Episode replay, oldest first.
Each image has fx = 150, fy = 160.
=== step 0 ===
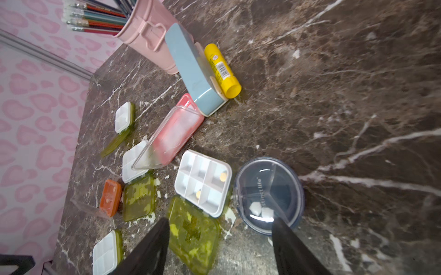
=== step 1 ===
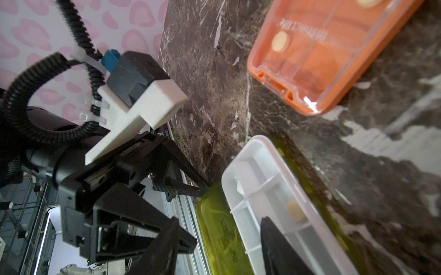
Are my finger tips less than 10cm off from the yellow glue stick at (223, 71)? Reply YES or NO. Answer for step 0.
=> NO
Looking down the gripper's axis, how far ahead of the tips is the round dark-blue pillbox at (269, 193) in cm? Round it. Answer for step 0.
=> That'd be 6cm.
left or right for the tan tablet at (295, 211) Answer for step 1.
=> Looks like right.
